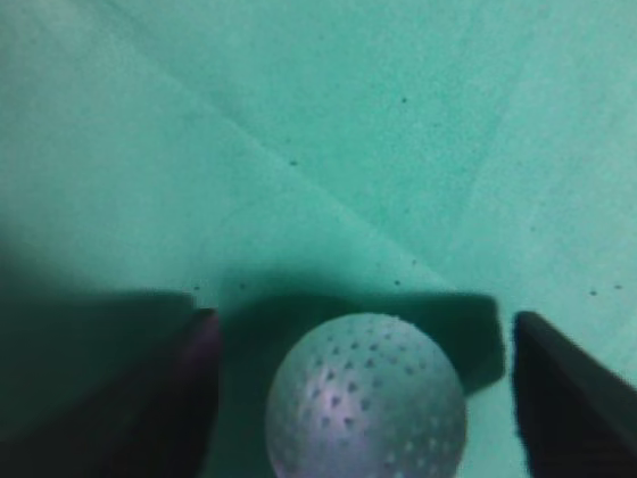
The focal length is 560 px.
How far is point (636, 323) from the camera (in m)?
0.139
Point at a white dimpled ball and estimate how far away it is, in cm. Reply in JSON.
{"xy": [367, 398], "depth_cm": 10.6}
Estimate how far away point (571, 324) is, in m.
0.139
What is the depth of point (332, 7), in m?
0.127
